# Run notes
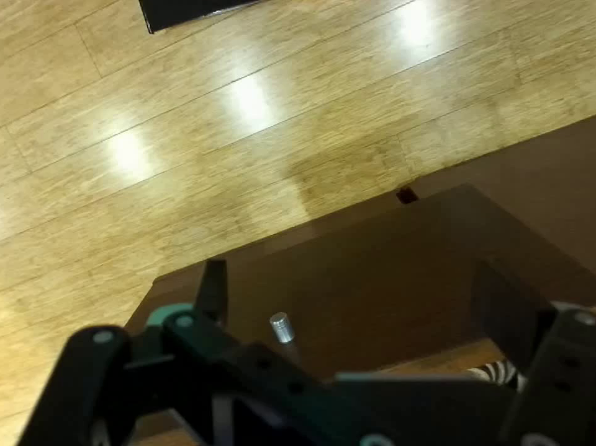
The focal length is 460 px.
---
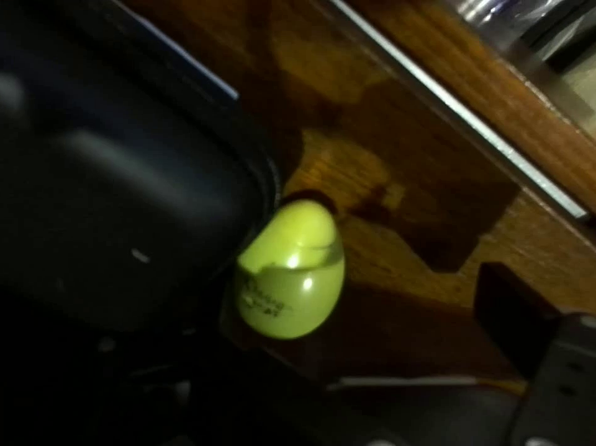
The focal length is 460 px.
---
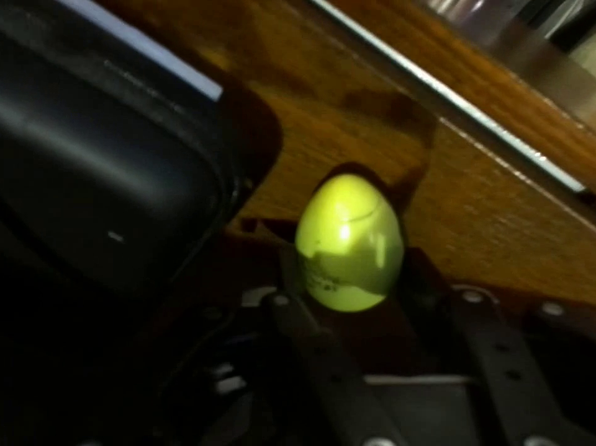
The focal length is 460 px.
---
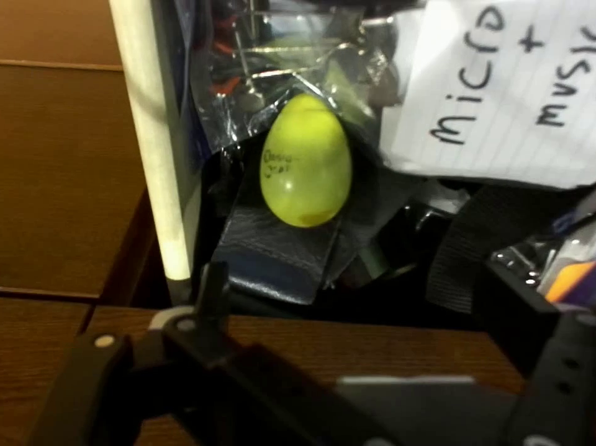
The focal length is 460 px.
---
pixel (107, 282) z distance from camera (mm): 203
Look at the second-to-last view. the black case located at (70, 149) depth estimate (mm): 93
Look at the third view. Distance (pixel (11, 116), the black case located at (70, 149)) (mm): 13
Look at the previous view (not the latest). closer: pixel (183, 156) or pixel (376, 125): pixel (183, 156)
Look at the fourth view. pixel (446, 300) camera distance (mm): 214
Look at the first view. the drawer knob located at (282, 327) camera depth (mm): 297
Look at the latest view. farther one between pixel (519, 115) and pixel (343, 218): pixel (343, 218)
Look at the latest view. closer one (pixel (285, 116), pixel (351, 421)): pixel (351, 421)
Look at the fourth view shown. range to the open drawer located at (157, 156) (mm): 165
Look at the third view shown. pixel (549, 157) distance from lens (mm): 166
